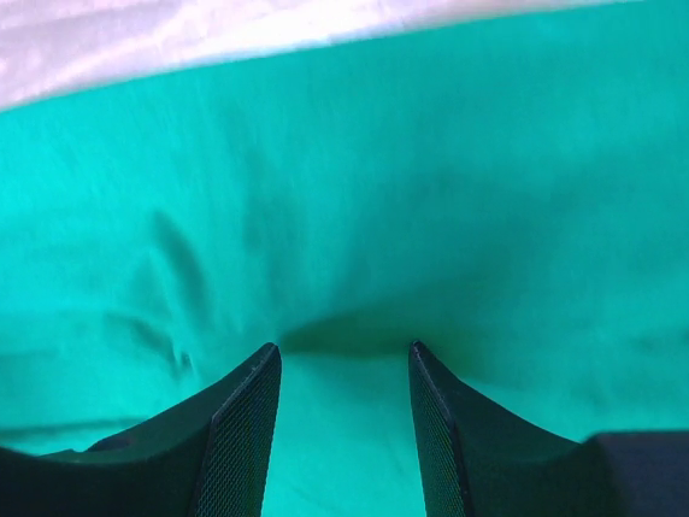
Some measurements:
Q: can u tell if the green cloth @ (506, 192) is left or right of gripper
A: right
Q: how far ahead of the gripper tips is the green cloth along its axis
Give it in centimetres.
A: 2.5
